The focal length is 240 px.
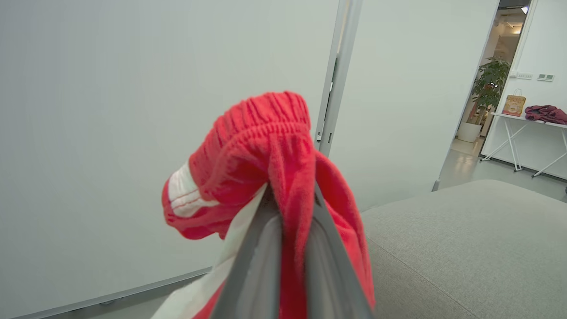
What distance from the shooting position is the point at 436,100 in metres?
1.104

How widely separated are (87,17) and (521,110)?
14.808ft

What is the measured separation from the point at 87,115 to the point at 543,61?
4756 millimetres

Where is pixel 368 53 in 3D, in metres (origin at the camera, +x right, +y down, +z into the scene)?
(0.283, -0.354, 0.801)

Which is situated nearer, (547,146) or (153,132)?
(153,132)

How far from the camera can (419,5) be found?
84.3cm

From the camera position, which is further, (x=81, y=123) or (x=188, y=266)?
(x=188, y=266)

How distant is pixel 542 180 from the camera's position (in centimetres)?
276.6

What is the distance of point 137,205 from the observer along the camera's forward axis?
0.582 meters

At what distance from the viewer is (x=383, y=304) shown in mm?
475

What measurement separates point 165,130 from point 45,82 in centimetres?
22.4

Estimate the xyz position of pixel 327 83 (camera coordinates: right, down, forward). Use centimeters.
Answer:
(14.1, -24.2, 76.6)

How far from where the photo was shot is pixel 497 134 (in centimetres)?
332.7

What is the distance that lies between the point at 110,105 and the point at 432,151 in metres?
1.380

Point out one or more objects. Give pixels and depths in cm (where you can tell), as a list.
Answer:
- white table [517,118]: 301.3 cm
- potted plant [490,83]

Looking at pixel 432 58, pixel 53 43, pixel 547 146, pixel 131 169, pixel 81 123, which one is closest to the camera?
pixel 53 43

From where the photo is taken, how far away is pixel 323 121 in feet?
2.678

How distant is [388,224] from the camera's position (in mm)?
593
